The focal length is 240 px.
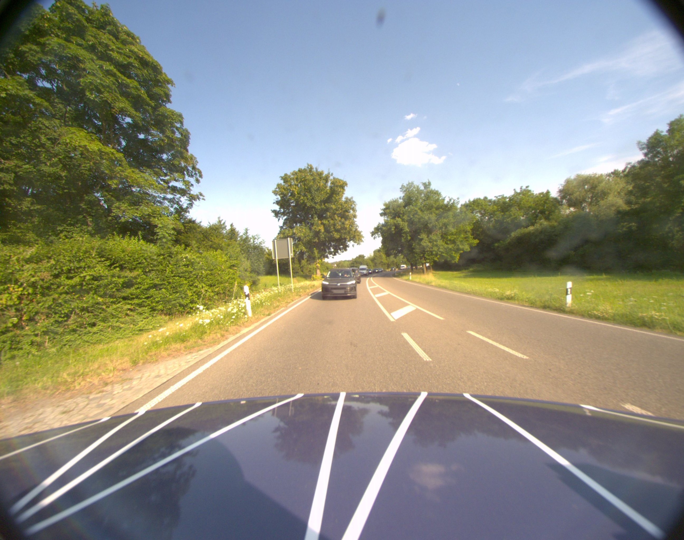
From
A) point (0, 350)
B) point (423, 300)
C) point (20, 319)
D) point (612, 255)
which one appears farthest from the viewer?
point (612, 255)

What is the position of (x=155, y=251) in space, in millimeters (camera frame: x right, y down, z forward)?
(-6518, -729, 8336)

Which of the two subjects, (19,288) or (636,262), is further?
(636,262)

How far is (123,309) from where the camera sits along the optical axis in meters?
6.70

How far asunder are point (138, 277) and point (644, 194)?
4403cm

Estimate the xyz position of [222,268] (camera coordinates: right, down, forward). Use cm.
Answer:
(-629, -24, 1251)

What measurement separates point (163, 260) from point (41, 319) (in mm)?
3880

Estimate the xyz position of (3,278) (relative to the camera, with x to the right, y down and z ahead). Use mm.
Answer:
(-6749, 113, 4768)

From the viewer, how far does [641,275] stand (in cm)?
2394

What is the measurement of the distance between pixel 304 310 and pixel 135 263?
5810 mm

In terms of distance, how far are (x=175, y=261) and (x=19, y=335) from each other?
172 inches

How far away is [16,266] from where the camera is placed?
5266 millimetres

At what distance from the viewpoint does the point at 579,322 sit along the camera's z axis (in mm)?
7090

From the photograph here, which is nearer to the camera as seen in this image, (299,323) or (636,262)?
(299,323)

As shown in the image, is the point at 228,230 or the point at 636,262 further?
the point at 636,262

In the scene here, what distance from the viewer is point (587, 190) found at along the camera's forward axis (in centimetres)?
4465

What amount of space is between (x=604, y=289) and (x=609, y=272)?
64.3 feet

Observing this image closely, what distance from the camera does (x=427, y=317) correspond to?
7945 millimetres

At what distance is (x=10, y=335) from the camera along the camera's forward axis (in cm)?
483

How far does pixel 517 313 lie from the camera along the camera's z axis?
8602 mm

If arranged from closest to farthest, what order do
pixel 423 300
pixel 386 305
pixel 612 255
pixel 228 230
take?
pixel 386 305
pixel 423 300
pixel 228 230
pixel 612 255

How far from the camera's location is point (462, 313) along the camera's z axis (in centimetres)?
861

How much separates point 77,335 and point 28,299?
1.21m
